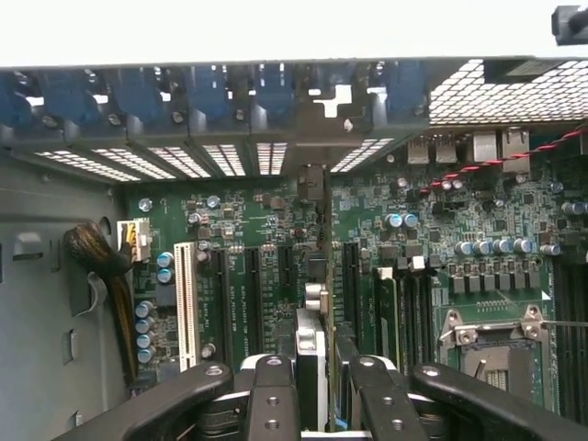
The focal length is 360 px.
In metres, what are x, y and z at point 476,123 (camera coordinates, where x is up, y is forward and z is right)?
(0.057, 0.202, 0.103)

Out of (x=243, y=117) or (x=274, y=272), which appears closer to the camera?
(x=243, y=117)

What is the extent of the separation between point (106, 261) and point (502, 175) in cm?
24.3

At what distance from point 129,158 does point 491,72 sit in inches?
5.38

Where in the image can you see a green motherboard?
[258,230]

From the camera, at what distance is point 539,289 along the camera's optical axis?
24.2 centimetres

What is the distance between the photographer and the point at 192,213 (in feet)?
0.732

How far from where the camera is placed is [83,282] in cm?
17.6

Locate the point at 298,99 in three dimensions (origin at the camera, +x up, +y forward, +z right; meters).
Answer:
(0.042, 0.122, 0.002)

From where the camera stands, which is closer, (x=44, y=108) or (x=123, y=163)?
(x=44, y=108)

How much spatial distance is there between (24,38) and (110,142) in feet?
0.160

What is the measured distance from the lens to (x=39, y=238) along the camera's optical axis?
0.485 feet

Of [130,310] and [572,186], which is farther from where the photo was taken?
[572,186]

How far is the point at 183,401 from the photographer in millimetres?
83

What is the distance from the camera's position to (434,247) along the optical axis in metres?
0.238

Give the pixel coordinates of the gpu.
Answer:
(310, 335)

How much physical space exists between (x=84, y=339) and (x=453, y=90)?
0.679 ft

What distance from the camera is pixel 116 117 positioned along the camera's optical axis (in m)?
0.117

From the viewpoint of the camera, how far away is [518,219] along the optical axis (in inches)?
9.53
